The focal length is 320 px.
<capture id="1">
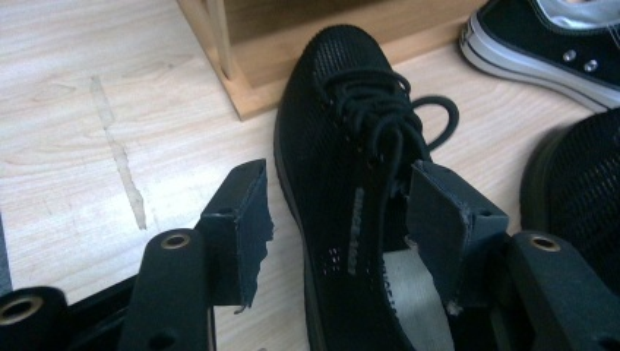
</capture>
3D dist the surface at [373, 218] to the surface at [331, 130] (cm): 6.6
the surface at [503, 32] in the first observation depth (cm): 28.3
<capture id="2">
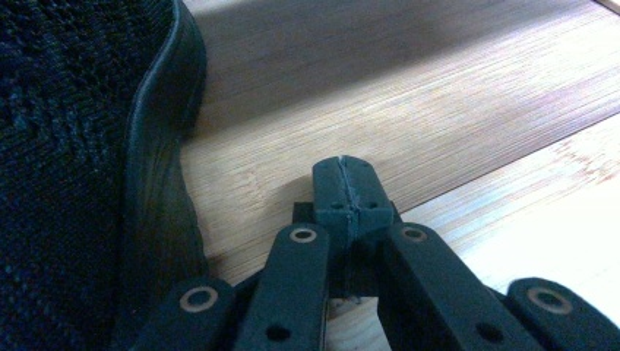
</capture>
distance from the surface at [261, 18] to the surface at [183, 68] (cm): 6.5
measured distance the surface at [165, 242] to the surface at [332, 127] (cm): 7.9
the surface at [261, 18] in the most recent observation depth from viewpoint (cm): 17.5
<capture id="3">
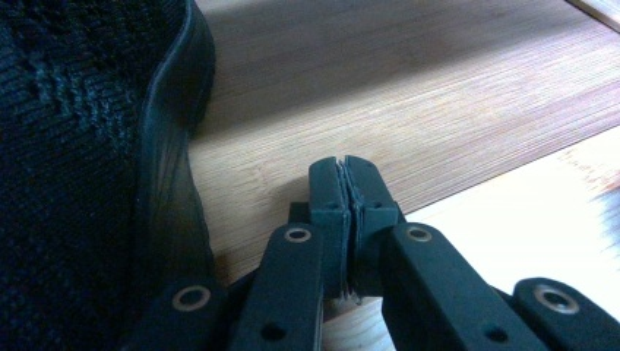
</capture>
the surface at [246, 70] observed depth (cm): 15.4
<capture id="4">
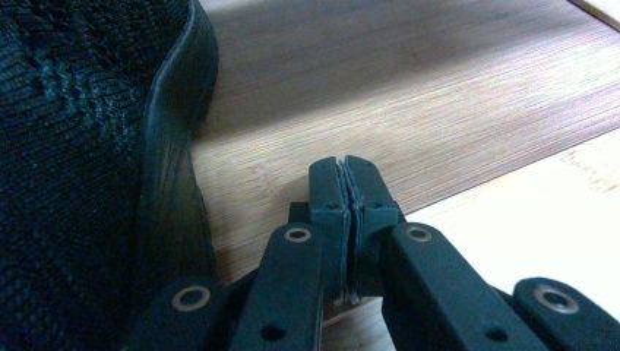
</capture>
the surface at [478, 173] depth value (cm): 12.1
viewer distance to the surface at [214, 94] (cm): 14.7
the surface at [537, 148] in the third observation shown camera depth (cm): 12.6
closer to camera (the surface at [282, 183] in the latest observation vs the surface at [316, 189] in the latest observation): surface at [316, 189] in the latest observation
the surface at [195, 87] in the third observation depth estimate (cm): 12.8
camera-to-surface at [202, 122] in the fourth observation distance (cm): 13.8
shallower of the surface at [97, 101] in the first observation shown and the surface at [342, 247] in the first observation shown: surface at [342, 247] in the first observation shown
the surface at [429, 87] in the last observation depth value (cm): 14.6
